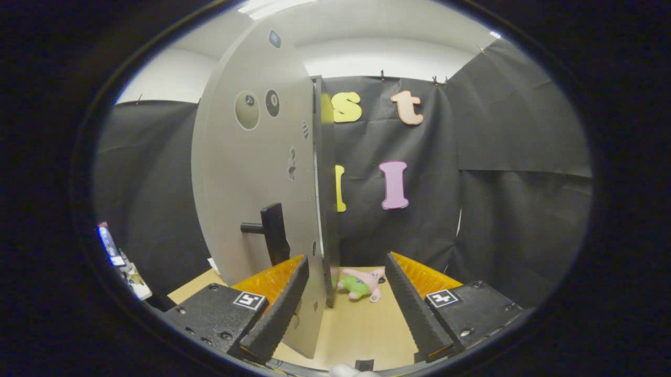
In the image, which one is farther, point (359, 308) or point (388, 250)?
point (388, 250)

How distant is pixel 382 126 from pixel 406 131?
0.443 ft

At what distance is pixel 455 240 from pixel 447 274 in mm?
298

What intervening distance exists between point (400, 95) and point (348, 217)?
0.902 meters

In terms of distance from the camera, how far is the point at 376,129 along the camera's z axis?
2.892 feet

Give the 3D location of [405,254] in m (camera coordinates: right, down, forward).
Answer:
(0.403, 0.457, 0.922)

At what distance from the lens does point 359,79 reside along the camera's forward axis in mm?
858

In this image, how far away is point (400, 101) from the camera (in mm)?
822

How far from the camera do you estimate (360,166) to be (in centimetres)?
92.1

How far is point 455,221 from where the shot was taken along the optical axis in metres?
0.815

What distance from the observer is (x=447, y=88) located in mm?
681

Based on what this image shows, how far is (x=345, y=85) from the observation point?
2.891 ft

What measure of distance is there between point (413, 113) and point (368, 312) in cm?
114.7

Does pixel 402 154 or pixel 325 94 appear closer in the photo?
pixel 325 94

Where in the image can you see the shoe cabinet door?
(251,173)

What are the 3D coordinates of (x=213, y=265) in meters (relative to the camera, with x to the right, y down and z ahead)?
(-0.657, 0.445, 0.595)

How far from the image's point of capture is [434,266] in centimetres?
87.7

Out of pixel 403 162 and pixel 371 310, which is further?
pixel 403 162
